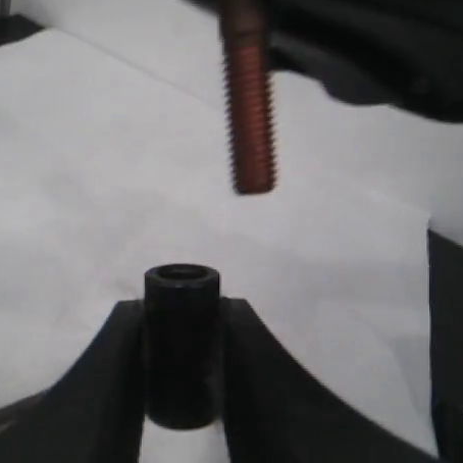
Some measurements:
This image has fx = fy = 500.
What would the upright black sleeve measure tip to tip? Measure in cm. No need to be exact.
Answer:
4
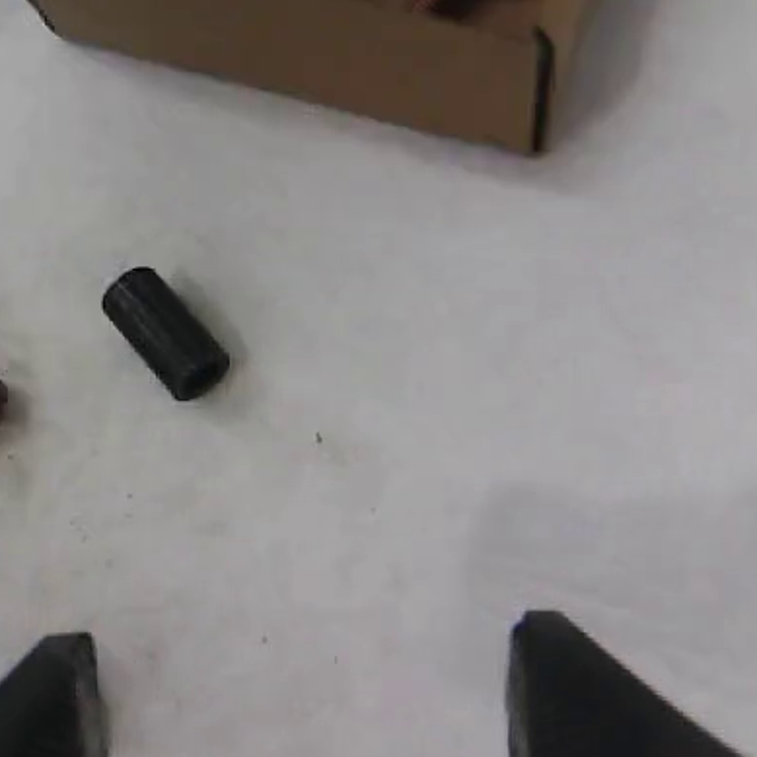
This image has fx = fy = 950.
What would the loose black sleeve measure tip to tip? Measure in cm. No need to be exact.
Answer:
4
